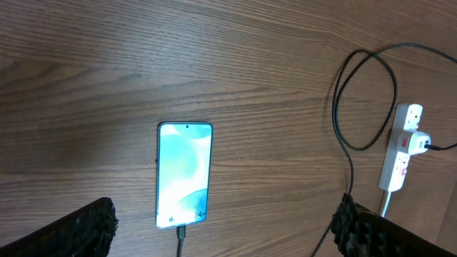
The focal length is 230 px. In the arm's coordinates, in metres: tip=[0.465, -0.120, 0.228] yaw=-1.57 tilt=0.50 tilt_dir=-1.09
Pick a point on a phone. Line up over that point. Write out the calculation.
Phone: at (183, 174)
Spot straight below the gripper: (150, 116)
Error right in the image ≈ 0.039 m
Error up in the image ≈ -0.085 m
Image right, in the arm's axes = (cos(yaw), sin(yaw)) = (cos(-1.57), sin(-1.57)) = (0.001, -1.000)
Image up, in the arm's axes = (-sin(yaw), cos(yaw)) = (1.000, 0.001)
Move = error right × image right + error up × image up = 0.039 × (0.001, -1.000) + (-0.085) × (1.000, 0.001) = (-0.085, -0.039) m
Target = tip + move = (0.465, -0.120) + (-0.085, -0.039) = (0.380, -0.159) m
Distance to move = √((-0.085)² + (-0.039)²) = 0.094 m
Lined up before moving (within 0.02 m)? 0.094 ≥ 0.02, so no
